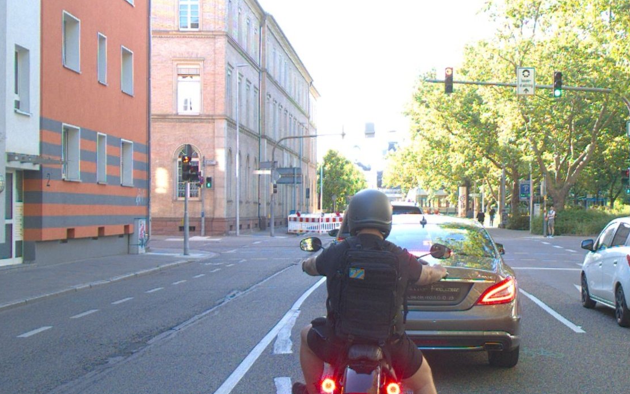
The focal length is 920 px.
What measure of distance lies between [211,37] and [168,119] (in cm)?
468

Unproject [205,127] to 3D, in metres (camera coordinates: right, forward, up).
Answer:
(-5.69, 49.19, 3.48)

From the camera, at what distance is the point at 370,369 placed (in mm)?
4725

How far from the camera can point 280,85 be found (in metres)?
70.7

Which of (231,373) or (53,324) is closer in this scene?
(231,373)

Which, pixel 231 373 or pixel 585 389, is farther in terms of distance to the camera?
pixel 231 373

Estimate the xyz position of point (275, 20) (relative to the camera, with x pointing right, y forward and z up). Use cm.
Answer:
(-257, 6199, 1120)

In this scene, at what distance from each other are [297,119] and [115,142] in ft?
171

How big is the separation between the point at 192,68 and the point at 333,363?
45.0 m

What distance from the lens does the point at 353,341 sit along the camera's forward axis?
16.2ft

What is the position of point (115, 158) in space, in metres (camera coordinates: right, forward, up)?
(-5.94, 28.39, 1.08)

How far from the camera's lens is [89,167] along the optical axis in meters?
26.1

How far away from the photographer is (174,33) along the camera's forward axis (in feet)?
162

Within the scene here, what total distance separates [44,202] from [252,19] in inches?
1444

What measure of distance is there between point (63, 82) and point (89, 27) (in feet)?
8.68

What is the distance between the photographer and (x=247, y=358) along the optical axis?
9.56m

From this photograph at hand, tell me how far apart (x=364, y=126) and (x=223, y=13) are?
972 centimetres

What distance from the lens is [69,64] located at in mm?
25389

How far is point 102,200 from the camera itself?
27161mm

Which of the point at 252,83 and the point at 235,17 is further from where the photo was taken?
the point at 252,83

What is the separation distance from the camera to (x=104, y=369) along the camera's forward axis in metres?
9.33

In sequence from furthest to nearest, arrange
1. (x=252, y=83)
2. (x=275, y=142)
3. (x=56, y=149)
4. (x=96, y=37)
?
(x=275, y=142)
(x=252, y=83)
(x=96, y=37)
(x=56, y=149)

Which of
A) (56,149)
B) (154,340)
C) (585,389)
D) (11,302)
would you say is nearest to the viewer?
(585,389)
